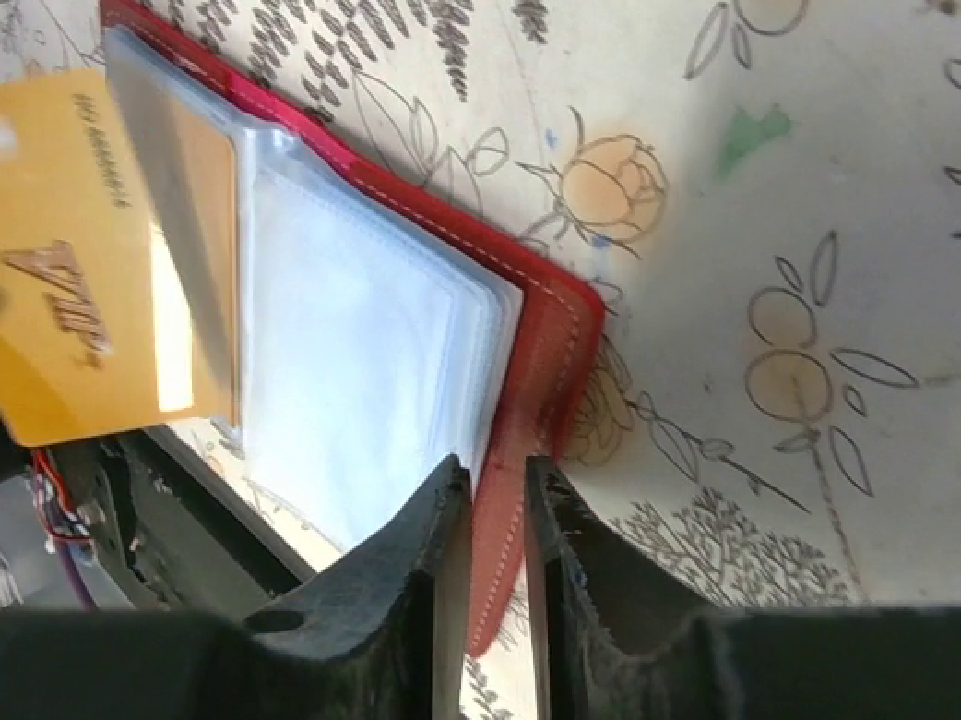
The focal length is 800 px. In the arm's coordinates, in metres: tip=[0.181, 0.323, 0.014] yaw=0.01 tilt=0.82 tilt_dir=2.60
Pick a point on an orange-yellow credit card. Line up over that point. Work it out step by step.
Orange-yellow credit card: pixel (2, 159)
Spot straight below the gripper: (511, 462)
Error right in the image ≈ -0.114 m
Error up in the image ≈ 0.048 m
Image right, in the arm's axes = (cos(yaw), sin(yaw)) = (cos(0.01), sin(0.01)) = (1.000, 0.010)
Image up, in the arm's axes = (-sin(yaw), cos(yaw)) = (-0.010, 1.000)
Move = error right × image right + error up × image up = -0.114 × (1.000, 0.010) + 0.048 × (-0.010, 1.000) = (-0.114, 0.047) m
Target = tip + move = (0.181, 0.323) + (-0.114, 0.047) = (0.067, 0.370) m
Length of the move = √((-0.114)² + 0.047²) = 0.123 m
Lined up to begin with (within 0.02 m)? 0.123 ≥ 0.02, so no
